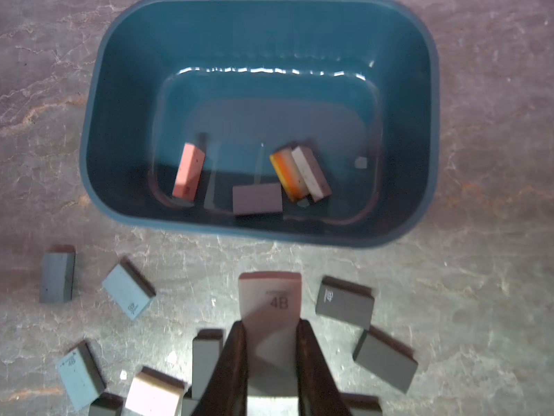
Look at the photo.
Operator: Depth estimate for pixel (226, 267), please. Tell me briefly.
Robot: Pixel (226, 267) sits about 217mm away.
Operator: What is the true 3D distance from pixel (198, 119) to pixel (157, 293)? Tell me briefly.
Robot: ~161mm
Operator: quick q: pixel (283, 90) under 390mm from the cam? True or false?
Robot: True.
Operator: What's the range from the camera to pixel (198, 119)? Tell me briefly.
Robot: Maybe 228mm.
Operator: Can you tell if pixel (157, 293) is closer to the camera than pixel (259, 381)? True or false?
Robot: False.
